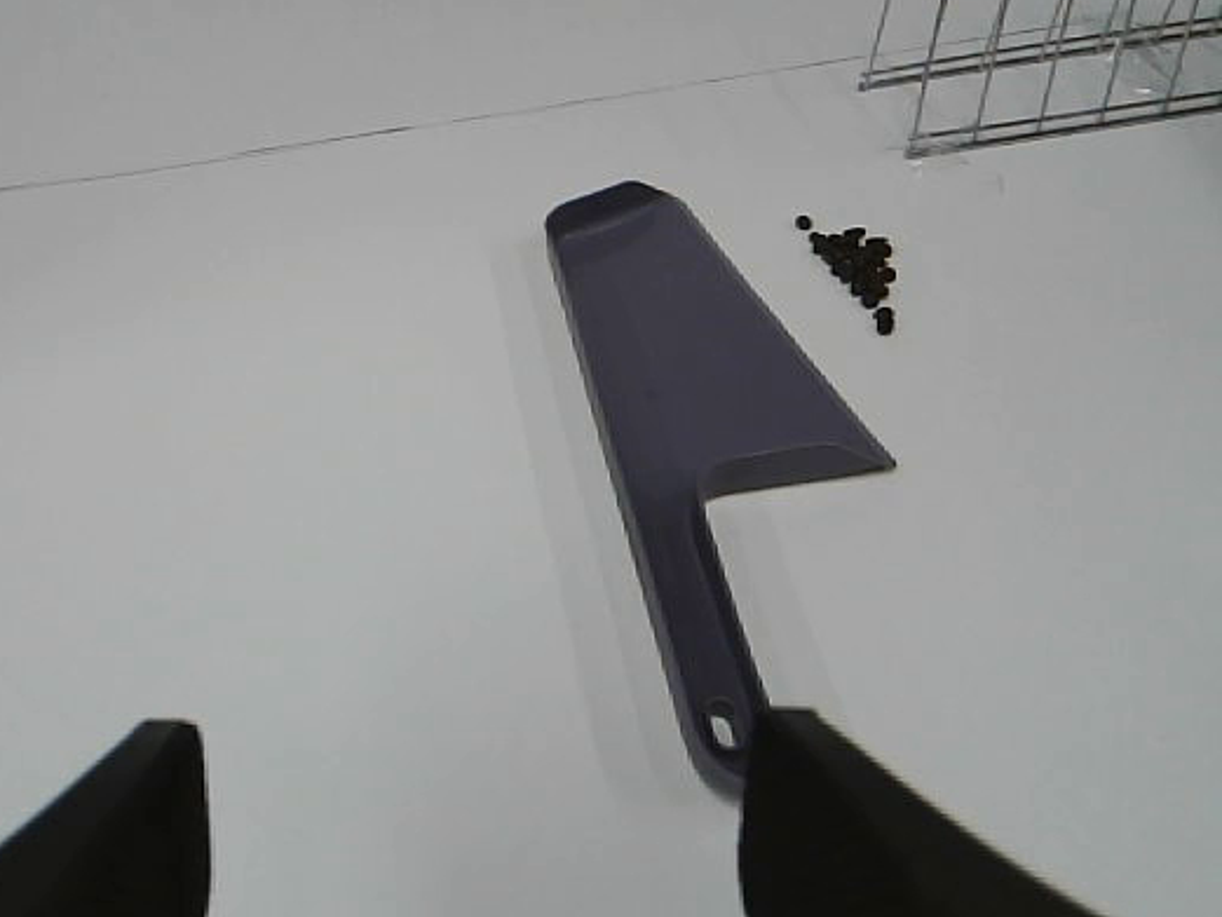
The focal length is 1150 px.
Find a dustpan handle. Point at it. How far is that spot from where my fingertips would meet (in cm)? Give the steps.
Where the fingertips would meet: pixel (466, 797), depth ≈ 12.1 cm
Dustpan handle: pixel (718, 688), depth ≈ 39.7 cm
Forward = object depth - fingertip depth = 39.7 - 12.1 = 27.6 cm
Right of the fingertips ≈ 8.6 cm
Down from the fingertips ≈ 3.5 cm
Distance = sqrt(forward^2 + right^2 + down^2) = sqrt(27.6^2 + 8.6^2 + 3.5^2) = 29.1 cm
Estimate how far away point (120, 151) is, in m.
0.642
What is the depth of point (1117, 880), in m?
0.349
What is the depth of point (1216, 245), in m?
0.527
